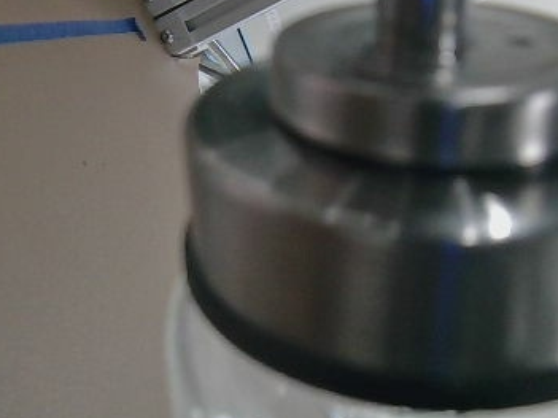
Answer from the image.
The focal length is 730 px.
the point at column 205, row 29/the point at column 15, row 37 closer to camera:
The point at column 15, row 37
the point at column 139, row 239 depth (from camera):
42.0 cm
nearer the camera, the point at column 126, row 269 or the point at column 40, row 325:
The point at column 40, row 325
direct distance the point at column 142, row 296–the point at column 42, row 67:
13.2 cm
the point at column 142, row 296 z-depth:
39.8 cm
the point at column 42, row 67 depth (from camera):
40.0 cm
the point at column 126, row 269 → the point at column 139, row 239 length:
3.0 cm
